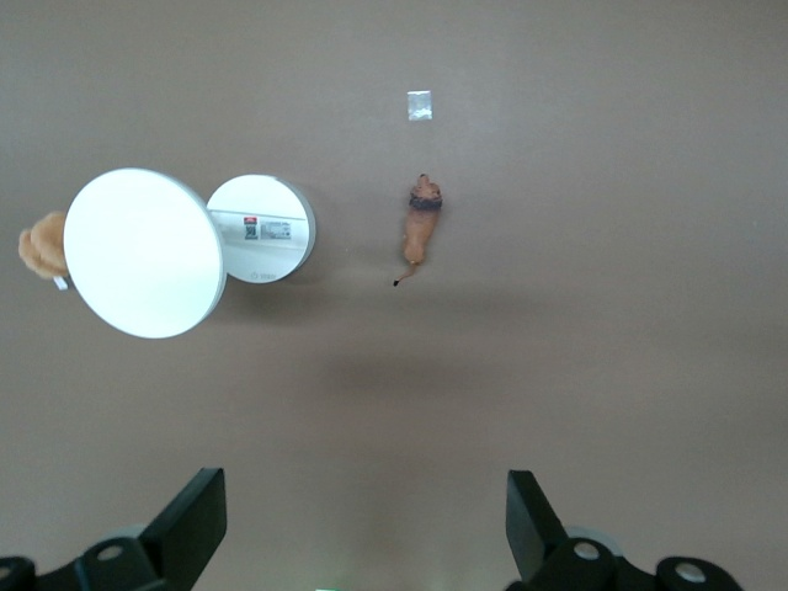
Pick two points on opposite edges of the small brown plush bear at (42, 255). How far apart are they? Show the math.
Real size ≈ 6.7 cm
Edge pixels: (40, 219), (44, 277)
Size in pixels = √((44 − 40)² + (277 − 219)²) = 58 px
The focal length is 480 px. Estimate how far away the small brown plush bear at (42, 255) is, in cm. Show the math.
Depth = focal length × real size / size in pixels = 480 × 6.7 / 58 = 55.4 cm
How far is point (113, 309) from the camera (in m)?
0.339
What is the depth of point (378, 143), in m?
0.528
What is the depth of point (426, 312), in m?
0.569
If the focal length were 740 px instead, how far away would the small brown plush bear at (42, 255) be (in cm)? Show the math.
Depth = focal length × real size / size in pixels = 740 × 6.7 / 58 = 85.5 cm
